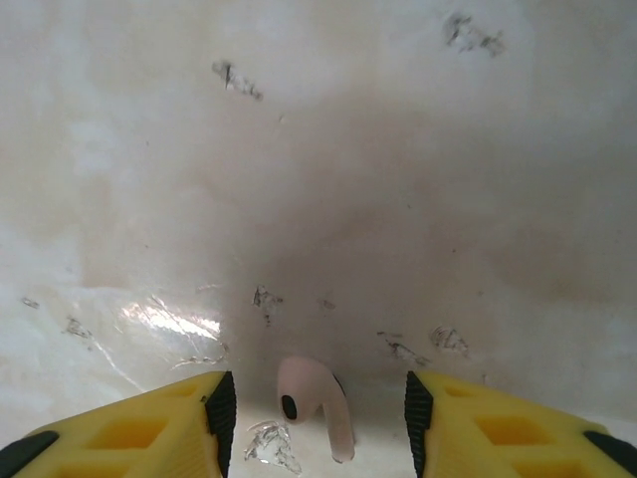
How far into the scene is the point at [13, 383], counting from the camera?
approx. 4.5in

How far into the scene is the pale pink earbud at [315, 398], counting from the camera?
approx. 4.0in

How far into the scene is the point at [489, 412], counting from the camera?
approx. 2.7in

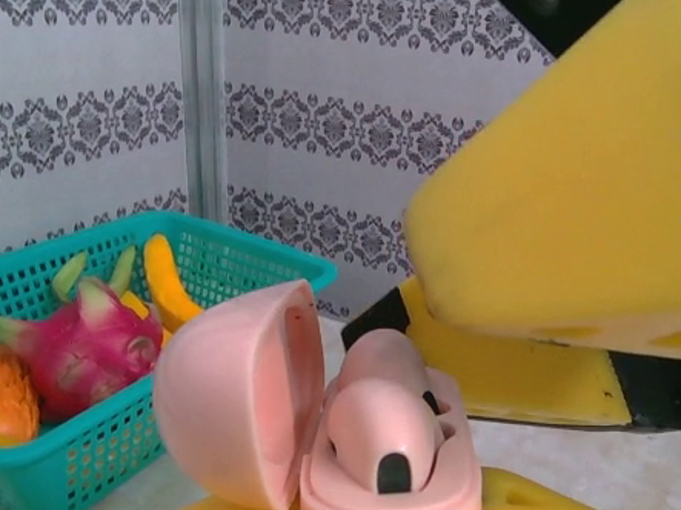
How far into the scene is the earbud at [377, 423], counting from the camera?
approx. 2.5in

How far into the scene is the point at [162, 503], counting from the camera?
approx. 17.7in

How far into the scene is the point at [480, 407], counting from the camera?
approx. 4.6in

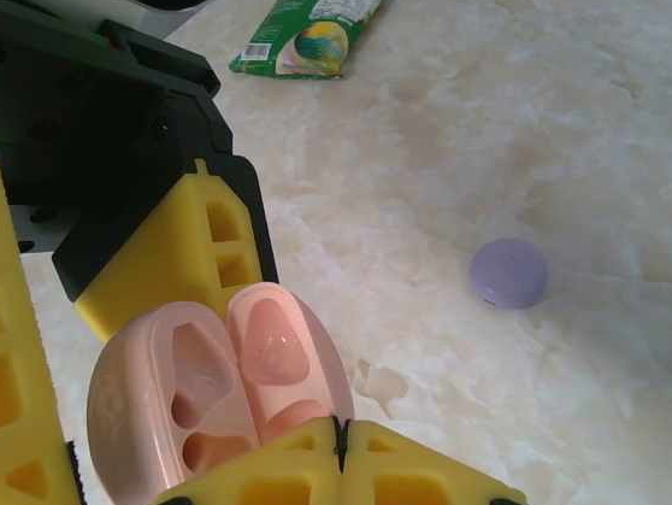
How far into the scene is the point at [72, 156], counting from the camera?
approx. 4.3in

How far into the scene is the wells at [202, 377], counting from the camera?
approx. 3.7in

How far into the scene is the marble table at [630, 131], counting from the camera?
approx. 14.1in

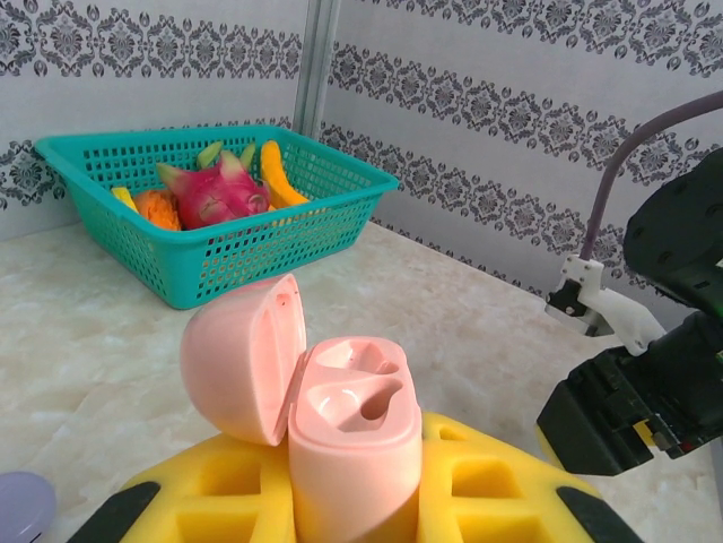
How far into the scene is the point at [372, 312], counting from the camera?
approx. 19.7in

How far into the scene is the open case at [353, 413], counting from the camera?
approx. 2.9in

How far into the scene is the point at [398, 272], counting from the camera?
approx. 23.5in

